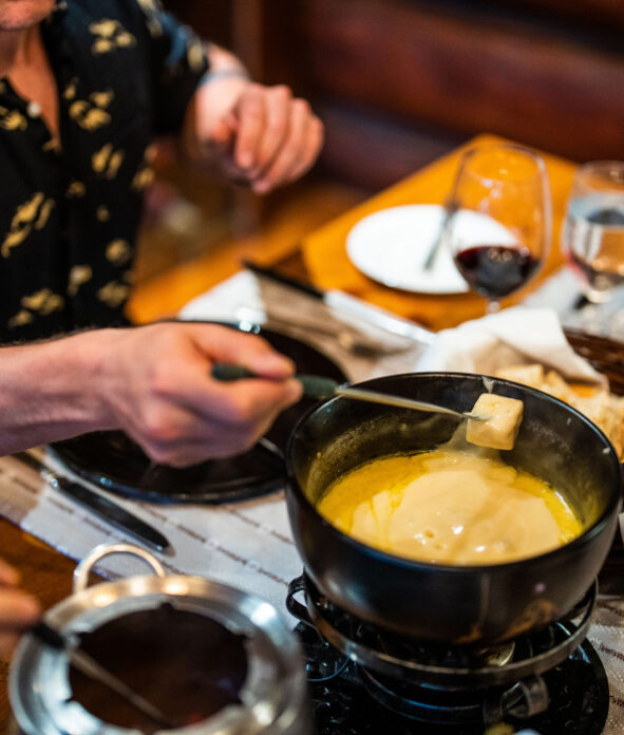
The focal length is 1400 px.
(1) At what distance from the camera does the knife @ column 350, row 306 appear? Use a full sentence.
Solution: The range from the camera to the knife @ column 350, row 306 is 1.441 m.
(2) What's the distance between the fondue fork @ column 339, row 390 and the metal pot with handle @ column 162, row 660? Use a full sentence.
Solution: From the fondue fork @ column 339, row 390 to the metal pot with handle @ column 162, row 660 it is 0.222 m.
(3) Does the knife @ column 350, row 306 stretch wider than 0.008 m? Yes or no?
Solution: yes
